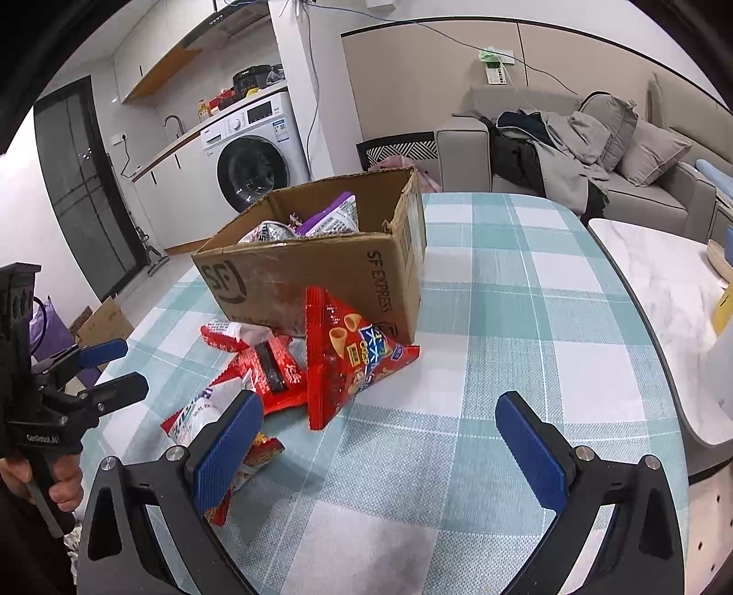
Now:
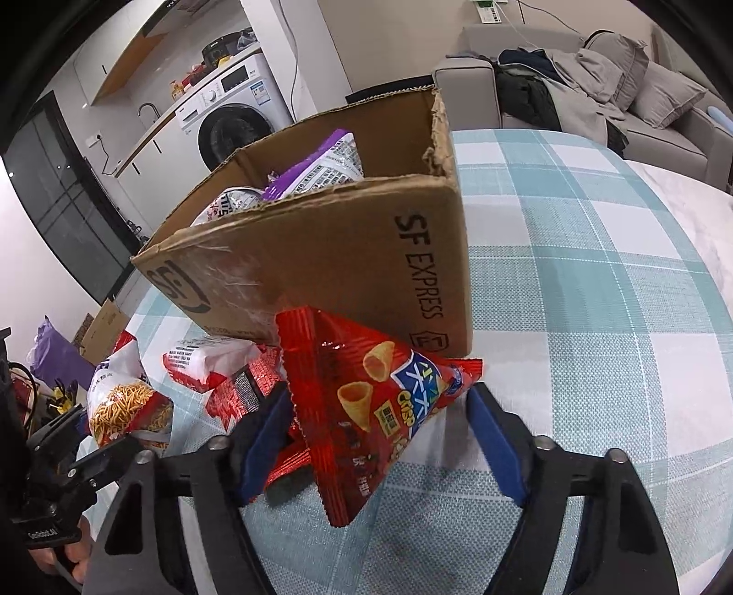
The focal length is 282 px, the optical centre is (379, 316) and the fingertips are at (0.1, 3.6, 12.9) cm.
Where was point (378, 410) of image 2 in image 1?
[349, 347]
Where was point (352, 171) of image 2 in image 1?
[351, 224]
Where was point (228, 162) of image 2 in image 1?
[262, 200]
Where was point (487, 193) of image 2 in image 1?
[449, 245]
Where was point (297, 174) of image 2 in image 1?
[317, 221]
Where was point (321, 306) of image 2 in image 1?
[327, 289]
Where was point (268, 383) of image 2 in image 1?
[280, 352]
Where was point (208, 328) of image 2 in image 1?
[234, 318]
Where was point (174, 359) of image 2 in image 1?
[213, 328]
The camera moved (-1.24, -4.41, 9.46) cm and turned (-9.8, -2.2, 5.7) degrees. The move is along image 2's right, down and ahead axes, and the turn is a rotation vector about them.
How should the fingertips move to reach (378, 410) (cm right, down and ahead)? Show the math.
Same point in image 1: (349, 347)
Lens distortion: small
Corrected for the turn = (349, 347) rotated by (9.8, 2.2, -5.7) degrees = (361, 301)
Parallax in y = 301 - 410 = -109 px
Pixels from centre = 301 - 316 = -15 px
Depth = (focal length * move down - pixels from centre * move ahead) / parallax = (282 * (-4.41) - (-15) * 9.46) / (-109) = (-1243.62 - (-141.9)) / (-109) = -1101.72 / (-109) = 10.1 cm
Right of the camera = (x - centre x) * depth / focal length = (378 - 379) * 10.1 / 282 = 0.0 cm
Down from the camera = (y - centre y) * depth / focal length = (410 - 316) * 10.1 / 282 = 3.4 cm
Offset = (right, down, depth) - fingertips = (0.0, 3.4, 10.1) - (0.1, 3.6, 12.9) = (-0.1, -0.2, -2.8) cm
If I closed now, would that point be between the fingertips? maybe
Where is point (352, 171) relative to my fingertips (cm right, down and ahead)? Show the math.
Same point in image 1: (351, 224)
Lens distortion: too large to triangulate
Depth by eye ≈ 16.7 cm
Right of the camera ≈ -1.8 cm
Down from the camera ≈ -9.5 cm
Offset = (right, down, depth) - fingertips = (-1.8, -9.5, 16.7) - (0.1, 3.6, 12.9) = (-1.9, -13.1, 3.8) cm
If I closed now, would that point be between the fingertips? no
